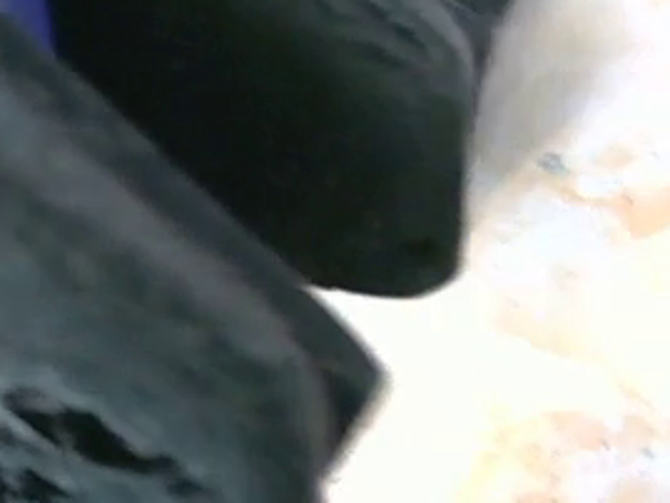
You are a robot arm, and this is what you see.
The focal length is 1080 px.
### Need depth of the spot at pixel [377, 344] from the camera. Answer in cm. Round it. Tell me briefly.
That's 30 centimetres.

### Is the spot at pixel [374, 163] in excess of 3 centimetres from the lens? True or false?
True

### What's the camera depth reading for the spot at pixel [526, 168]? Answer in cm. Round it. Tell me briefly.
That's 30 centimetres.

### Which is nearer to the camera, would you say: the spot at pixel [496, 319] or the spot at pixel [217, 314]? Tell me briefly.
The spot at pixel [217, 314] is the nearer one.

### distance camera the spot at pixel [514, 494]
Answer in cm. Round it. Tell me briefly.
29 centimetres, roughly.

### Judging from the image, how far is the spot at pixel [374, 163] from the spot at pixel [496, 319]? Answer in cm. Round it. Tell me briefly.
roughly 25 centimetres

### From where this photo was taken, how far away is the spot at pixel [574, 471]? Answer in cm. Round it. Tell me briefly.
Around 28 centimetres.

